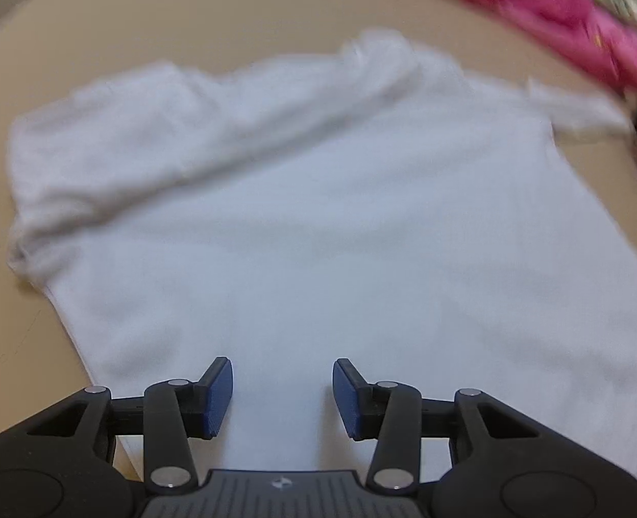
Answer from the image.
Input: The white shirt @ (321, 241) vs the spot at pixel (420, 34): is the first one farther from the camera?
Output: no
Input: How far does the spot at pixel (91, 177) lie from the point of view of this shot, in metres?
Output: Roughly 0.207 metres from the viewpoint.
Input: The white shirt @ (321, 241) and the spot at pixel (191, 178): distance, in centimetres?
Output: Just about 9.4 centimetres.
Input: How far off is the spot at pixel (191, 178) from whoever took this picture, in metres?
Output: About 0.233 metres.
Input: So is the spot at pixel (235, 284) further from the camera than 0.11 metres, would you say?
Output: yes
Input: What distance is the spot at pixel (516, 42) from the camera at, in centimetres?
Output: Maybe 73.9 centimetres.
